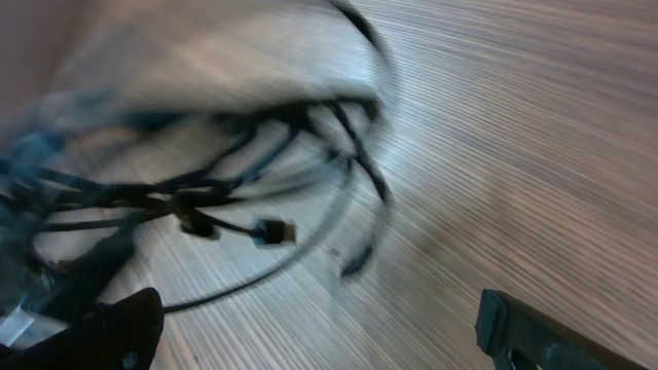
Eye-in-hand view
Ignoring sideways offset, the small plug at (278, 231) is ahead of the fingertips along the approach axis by 6.2 inches.
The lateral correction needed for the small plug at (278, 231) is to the left.
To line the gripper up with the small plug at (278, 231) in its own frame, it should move 1.5 inches to the left and 3.0 inches down.
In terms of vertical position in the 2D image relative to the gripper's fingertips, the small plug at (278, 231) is further up.
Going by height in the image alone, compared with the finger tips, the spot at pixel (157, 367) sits lower.
